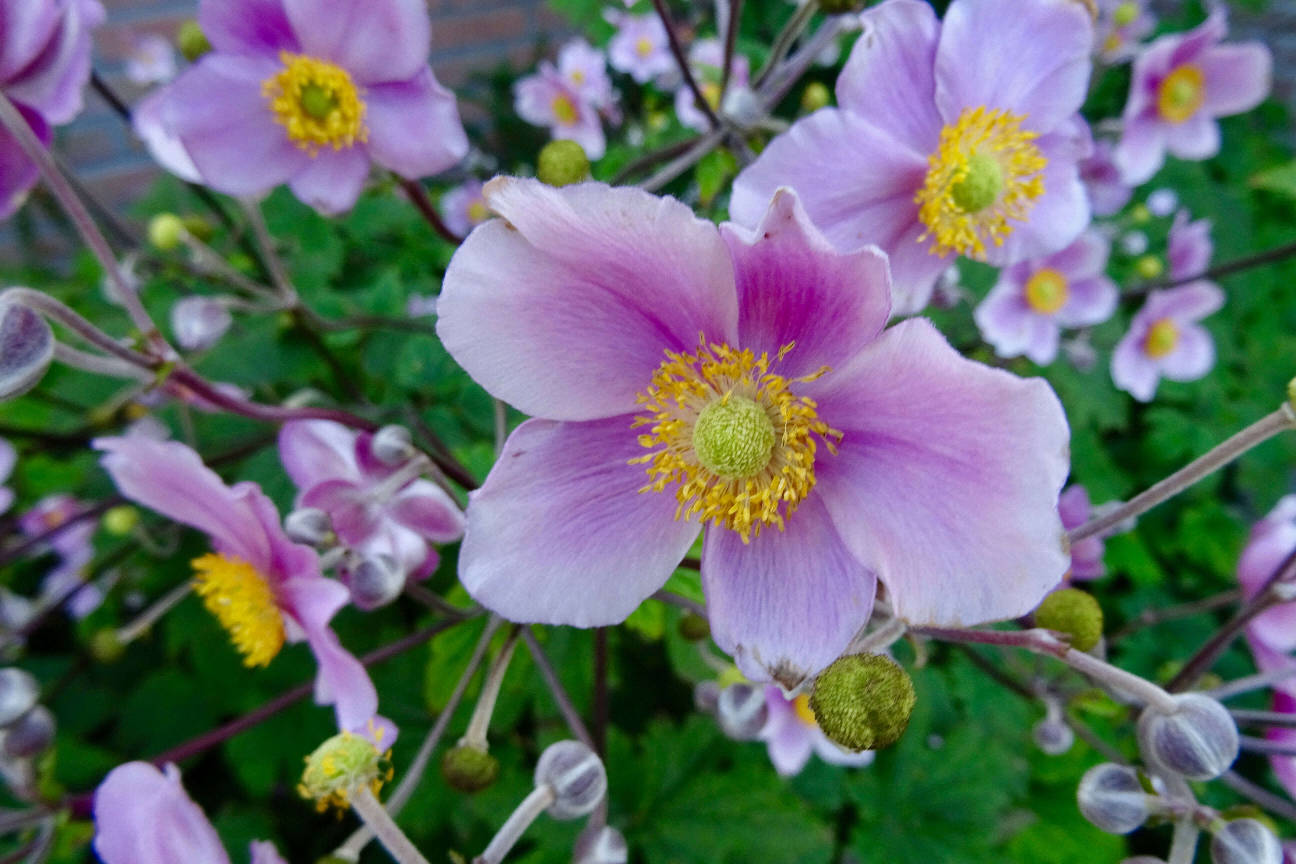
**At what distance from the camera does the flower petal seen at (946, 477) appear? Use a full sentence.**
The photo places the flower petal seen at (946, 477) at a depth of 0.089 metres.

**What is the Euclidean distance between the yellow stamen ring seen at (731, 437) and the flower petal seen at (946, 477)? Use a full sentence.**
A string stretched from the yellow stamen ring seen at (731, 437) to the flower petal seen at (946, 477) would measure 0.023 metres.

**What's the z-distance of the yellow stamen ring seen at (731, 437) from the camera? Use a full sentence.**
The yellow stamen ring seen at (731, 437) is at a depth of 0.100 metres.

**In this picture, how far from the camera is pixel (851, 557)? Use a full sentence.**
From where the picture was taken, pixel (851, 557) is about 0.096 metres away.

